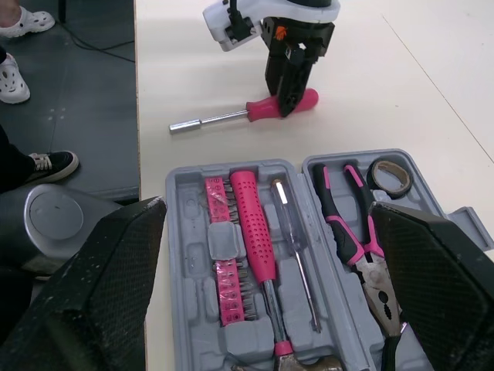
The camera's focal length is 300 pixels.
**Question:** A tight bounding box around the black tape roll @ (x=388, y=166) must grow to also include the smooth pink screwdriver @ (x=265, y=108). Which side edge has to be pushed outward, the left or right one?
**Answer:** left

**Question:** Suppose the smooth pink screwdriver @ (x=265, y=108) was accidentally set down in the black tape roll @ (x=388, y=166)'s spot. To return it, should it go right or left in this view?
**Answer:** left

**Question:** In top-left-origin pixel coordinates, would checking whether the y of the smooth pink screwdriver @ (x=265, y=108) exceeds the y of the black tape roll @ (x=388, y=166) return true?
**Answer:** no

